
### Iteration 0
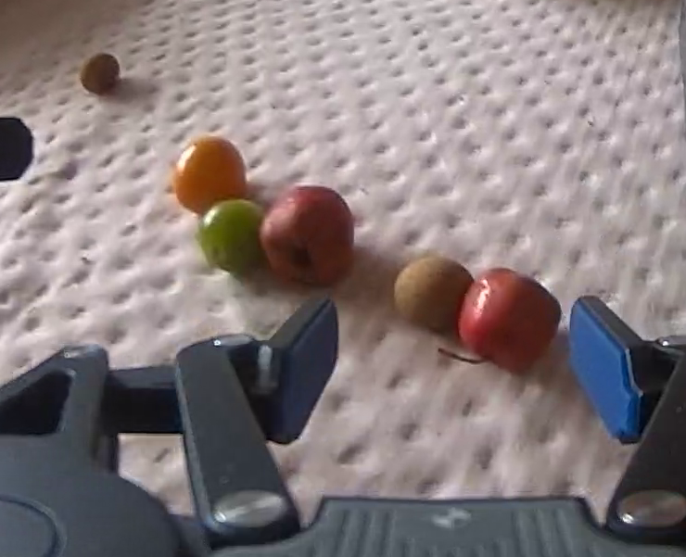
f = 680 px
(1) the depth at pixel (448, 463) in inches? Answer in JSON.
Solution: {"answer_in": 7.7}
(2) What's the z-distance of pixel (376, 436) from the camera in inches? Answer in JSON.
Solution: {"answer_in": 8.2}
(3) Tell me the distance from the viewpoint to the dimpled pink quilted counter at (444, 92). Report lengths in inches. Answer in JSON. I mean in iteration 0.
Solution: {"answer_in": 13.0}
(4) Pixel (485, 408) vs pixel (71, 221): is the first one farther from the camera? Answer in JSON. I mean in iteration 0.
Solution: {"answer": false}

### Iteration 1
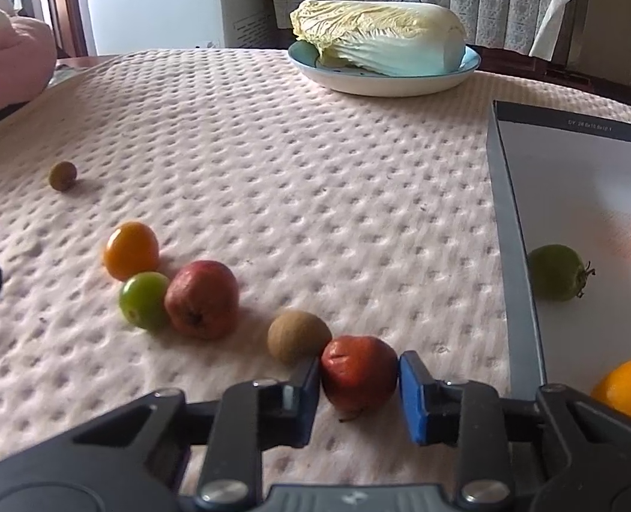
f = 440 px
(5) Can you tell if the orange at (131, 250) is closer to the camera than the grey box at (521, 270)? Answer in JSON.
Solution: {"answer": false}
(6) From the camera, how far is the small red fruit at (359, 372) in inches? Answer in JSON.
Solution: {"answer_in": 5.2}
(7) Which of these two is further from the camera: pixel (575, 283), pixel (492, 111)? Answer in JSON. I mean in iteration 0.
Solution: {"answer": "pixel (492, 111)"}
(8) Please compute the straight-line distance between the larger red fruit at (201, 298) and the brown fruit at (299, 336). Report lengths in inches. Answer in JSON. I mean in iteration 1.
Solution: {"answer_in": 1.8}
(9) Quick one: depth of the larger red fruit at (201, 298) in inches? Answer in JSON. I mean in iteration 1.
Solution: {"answer_in": 7.3}
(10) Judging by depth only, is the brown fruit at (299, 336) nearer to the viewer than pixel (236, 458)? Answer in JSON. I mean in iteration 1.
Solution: {"answer": false}
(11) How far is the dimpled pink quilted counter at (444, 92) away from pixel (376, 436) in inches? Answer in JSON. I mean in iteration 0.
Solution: {"answer_in": 7.5}
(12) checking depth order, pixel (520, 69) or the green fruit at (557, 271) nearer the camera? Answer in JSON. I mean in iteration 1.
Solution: {"answer": "green fruit at (557, 271)"}
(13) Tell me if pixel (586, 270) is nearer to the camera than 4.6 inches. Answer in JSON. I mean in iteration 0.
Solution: {"answer": false}
